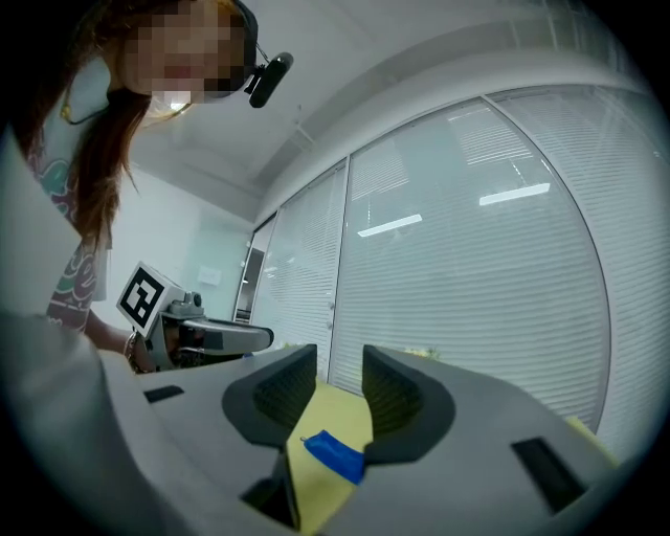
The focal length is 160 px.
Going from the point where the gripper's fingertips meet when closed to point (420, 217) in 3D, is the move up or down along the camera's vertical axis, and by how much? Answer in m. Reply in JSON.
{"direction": "up", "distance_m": 0.269}

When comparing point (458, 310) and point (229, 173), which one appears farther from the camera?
point (229, 173)

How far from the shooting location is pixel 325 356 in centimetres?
70.1

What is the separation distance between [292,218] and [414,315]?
1.332 m

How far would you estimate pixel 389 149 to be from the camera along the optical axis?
0.858m

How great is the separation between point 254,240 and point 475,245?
262.5 centimetres

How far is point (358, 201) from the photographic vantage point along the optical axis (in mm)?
901

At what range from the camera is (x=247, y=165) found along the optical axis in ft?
7.311

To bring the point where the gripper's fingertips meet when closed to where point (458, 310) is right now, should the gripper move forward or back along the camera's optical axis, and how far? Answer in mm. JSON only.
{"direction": "forward", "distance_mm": 323}

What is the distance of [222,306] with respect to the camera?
186.8 centimetres

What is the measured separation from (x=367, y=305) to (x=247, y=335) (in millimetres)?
572

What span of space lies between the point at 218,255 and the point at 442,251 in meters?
2.503

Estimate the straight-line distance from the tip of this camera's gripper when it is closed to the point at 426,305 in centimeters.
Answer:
51.5

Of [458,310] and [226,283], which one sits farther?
[226,283]

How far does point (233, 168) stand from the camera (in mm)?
2191

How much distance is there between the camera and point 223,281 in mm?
1935

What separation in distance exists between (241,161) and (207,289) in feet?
6.981

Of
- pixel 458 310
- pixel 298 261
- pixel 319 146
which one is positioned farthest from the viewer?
pixel 319 146

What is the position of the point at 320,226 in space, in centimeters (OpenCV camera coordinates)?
(-11.6, -29.0, 107.8)

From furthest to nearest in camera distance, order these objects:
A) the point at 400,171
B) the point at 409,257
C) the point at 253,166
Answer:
the point at 253,166, the point at 400,171, the point at 409,257

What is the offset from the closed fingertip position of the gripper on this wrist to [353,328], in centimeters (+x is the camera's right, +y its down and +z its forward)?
(7.6, 21.1, 56.2)

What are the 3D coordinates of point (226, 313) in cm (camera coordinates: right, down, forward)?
(-154.1, 63.1, 189.4)

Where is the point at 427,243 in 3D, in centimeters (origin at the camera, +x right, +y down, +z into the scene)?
(34.9, -9.6, 56.1)

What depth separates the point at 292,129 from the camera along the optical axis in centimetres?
166.6

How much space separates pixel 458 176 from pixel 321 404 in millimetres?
1035

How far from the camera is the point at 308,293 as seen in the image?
93.8cm

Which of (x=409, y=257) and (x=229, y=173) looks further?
(x=229, y=173)
